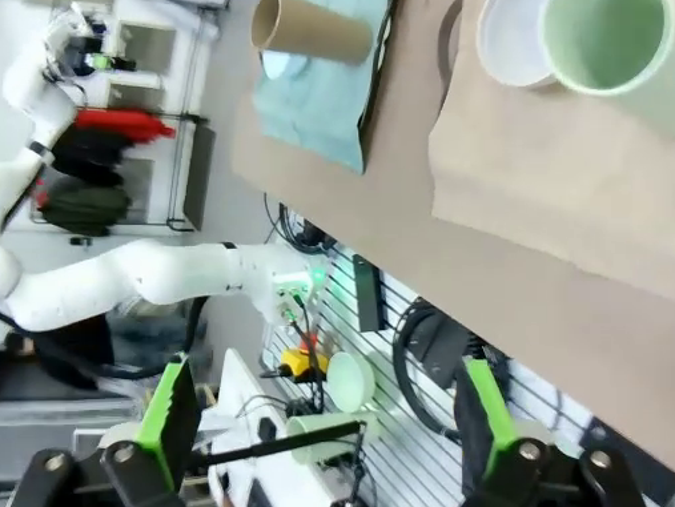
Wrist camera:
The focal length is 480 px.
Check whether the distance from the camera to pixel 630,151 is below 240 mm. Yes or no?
No.
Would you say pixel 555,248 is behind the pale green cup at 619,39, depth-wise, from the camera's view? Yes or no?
Yes.
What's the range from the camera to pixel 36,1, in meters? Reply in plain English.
The camera is separated from pixel 36,1 by 3.050 m.
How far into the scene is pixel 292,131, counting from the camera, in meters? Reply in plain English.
The camera sees pixel 292,131 at a depth of 0.838 m.
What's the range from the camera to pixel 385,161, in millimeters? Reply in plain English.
From where the picture was taken, pixel 385,161 is about 626 mm away.
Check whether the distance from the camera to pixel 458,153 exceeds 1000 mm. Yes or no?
No.
